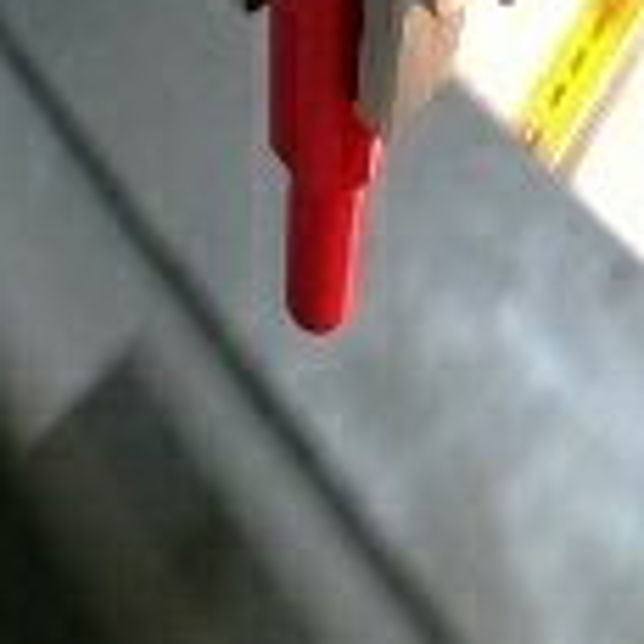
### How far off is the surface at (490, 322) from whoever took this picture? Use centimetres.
about 42.7 cm

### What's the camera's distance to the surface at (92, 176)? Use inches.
about 17.5 in

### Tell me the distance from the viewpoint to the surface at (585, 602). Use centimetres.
about 37.0 cm

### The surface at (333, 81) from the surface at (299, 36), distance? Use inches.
about 0.3 in

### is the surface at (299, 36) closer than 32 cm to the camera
yes

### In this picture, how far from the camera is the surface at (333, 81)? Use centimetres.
about 13.7 cm

